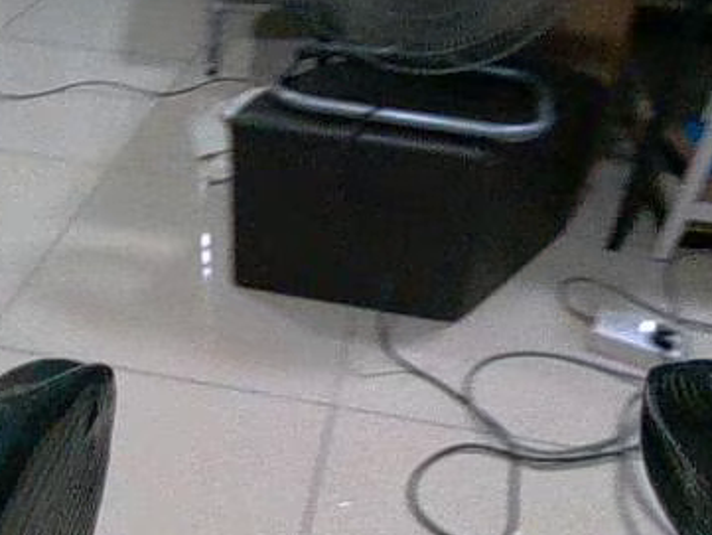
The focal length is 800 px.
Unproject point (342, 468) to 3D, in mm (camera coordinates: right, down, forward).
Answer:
(-19, 263, 1033)

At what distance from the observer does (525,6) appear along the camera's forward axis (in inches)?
40.90

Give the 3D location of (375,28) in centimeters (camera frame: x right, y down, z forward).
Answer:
(2.4, -32.0, 110.9)

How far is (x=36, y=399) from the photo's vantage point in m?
0.077

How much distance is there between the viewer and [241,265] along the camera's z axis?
4.185 ft

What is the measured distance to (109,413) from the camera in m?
0.100

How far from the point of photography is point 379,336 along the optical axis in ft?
4.049

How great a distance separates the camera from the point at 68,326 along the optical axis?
1200 mm

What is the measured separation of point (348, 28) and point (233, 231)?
1.126ft

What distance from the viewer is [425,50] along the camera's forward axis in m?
1.107

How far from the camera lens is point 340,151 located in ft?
3.648

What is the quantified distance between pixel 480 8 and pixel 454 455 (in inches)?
22.75

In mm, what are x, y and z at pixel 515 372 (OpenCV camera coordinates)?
(234, 156, 1194)

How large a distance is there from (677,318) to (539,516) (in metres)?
0.485

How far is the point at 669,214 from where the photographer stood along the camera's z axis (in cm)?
141.7

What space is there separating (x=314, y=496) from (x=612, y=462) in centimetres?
40.2

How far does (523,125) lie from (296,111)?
0.309 m
